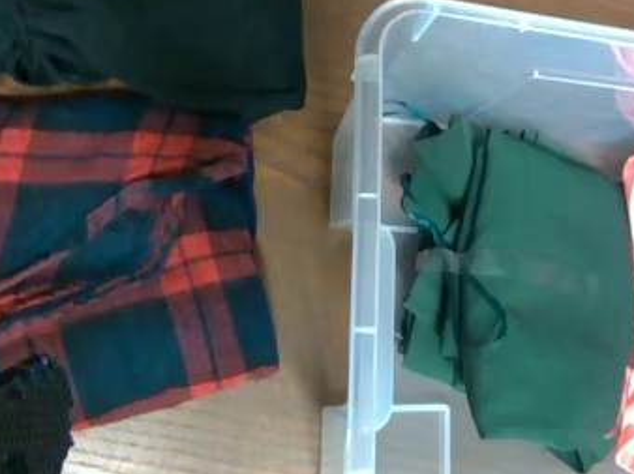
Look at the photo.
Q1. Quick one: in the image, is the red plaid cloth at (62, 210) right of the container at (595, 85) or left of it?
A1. left

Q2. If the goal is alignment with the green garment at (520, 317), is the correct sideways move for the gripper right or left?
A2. right

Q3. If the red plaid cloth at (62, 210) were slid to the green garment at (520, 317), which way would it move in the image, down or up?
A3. down

